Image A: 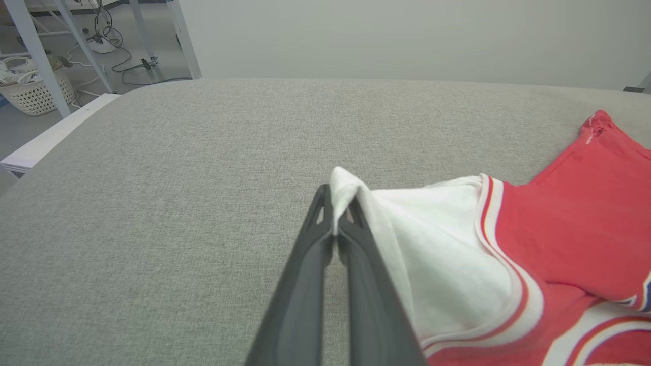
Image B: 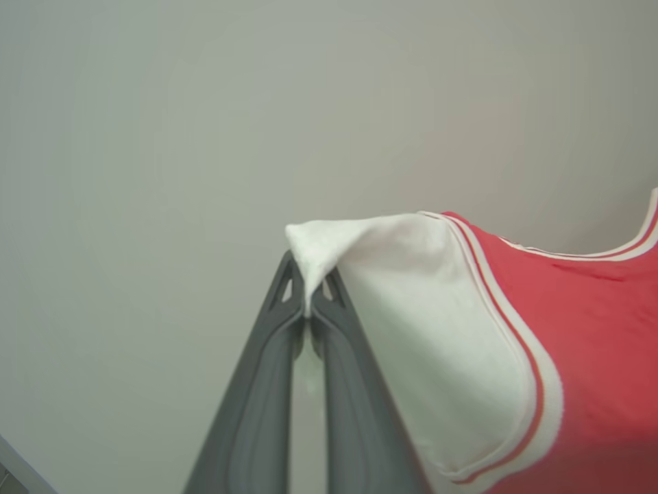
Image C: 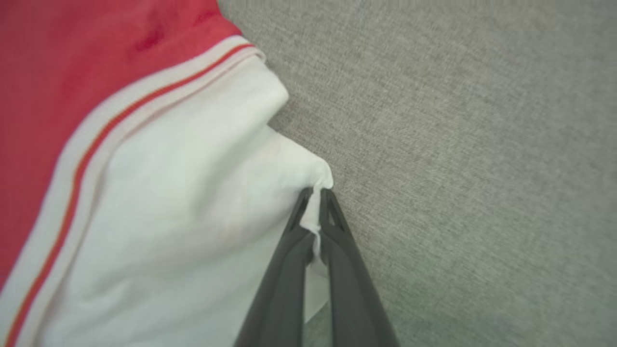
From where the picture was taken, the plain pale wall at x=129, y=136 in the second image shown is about 30.7 centimeters away.
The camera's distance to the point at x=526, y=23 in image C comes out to 10.4 centimeters.
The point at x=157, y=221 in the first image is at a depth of 19.8 centimeters.
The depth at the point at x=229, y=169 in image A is 23.6 centimeters.
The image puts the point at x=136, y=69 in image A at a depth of 131.0 centimeters.
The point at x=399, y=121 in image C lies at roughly 9.9 centimeters from the camera.
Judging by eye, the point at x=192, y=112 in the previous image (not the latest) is 31.2 centimeters from the camera.
